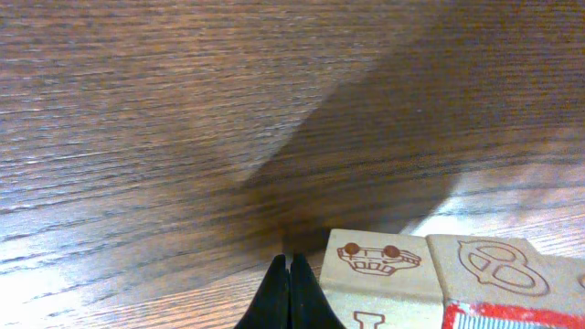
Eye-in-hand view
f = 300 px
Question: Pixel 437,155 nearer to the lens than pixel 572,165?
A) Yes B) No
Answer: A

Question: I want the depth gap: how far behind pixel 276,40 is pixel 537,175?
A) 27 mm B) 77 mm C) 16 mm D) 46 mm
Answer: D

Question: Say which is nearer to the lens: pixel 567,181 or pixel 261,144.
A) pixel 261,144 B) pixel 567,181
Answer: A

